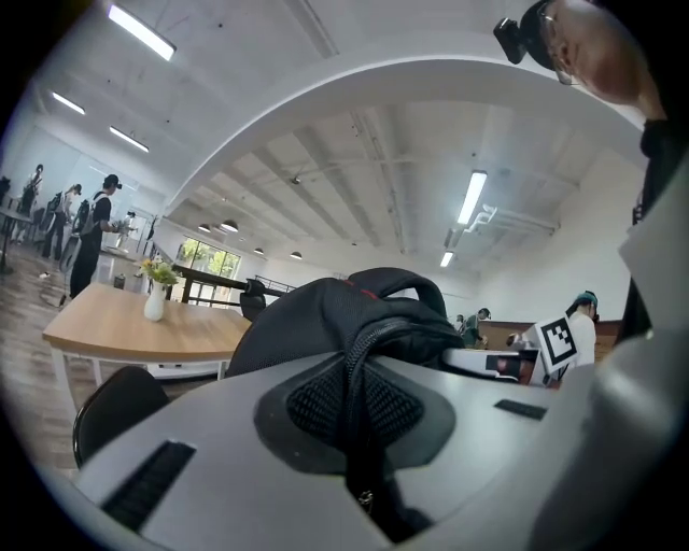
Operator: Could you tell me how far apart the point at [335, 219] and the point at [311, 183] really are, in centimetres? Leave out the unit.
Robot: 186.2
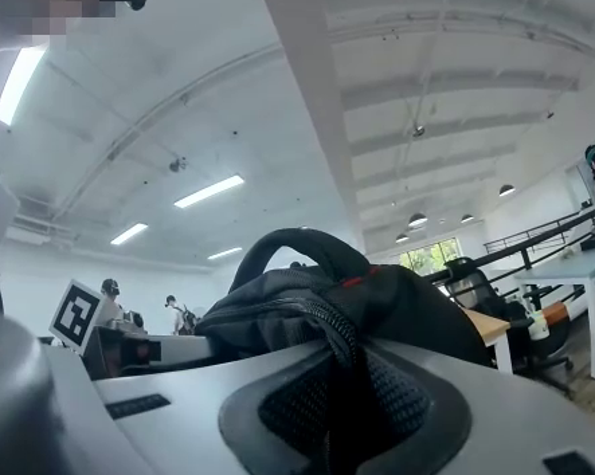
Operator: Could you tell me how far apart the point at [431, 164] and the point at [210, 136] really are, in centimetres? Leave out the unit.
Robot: 525.1
